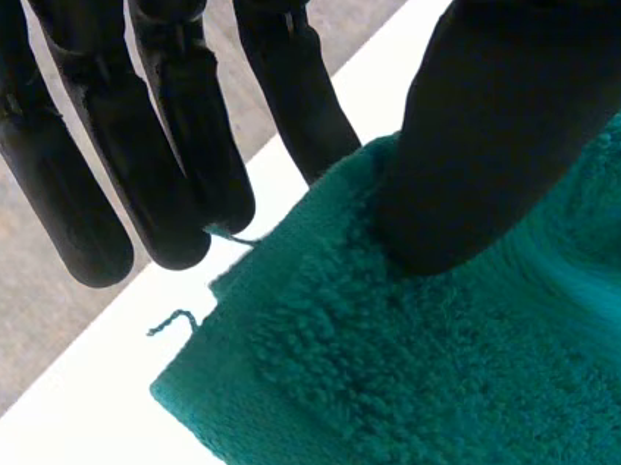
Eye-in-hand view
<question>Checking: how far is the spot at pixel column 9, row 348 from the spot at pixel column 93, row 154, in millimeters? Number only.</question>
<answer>234</answer>
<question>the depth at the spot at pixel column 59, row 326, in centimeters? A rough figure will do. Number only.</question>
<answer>62</answer>
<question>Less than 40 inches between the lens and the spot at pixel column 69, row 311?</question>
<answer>yes</answer>
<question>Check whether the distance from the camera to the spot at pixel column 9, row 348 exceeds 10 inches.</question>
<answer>yes</answer>
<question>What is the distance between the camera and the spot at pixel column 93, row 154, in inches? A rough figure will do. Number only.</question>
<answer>24</answer>
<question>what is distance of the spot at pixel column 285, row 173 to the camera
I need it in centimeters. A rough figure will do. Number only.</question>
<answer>55</answer>
